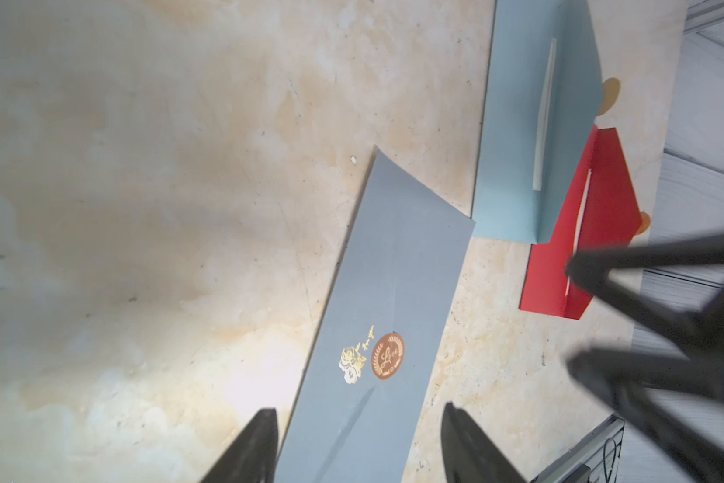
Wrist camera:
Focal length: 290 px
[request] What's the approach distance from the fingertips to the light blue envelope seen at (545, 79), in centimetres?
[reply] Estimated 24.7 centimetres.
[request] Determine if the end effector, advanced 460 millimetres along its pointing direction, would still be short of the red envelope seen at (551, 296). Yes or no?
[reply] no
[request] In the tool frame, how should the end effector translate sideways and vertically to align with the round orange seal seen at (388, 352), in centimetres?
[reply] Aligning the claw with the round orange seal seen at (388, 352) in gripper coordinates takes 2.3 centimetres right and 5.7 centimetres down.
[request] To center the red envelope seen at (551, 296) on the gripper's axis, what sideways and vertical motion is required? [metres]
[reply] The sideways and vertical offset from the gripper's axis to the red envelope seen at (551, 296) is 0.223 metres right and 0.103 metres down.
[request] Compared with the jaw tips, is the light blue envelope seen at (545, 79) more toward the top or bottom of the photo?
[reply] The light blue envelope seen at (545, 79) is closer to the top edge than the jaw tips.
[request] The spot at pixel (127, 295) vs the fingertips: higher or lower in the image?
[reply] In the image, the spot at pixel (127, 295) appears higher than the fingertips.
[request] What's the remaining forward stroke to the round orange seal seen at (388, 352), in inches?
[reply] Approximately 3.3 inches.
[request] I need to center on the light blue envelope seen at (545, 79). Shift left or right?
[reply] That's right.
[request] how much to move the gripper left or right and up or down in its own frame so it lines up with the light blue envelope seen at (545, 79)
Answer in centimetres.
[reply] It's 17.8 centimetres right and 9.9 centimetres up in the gripper's frame.
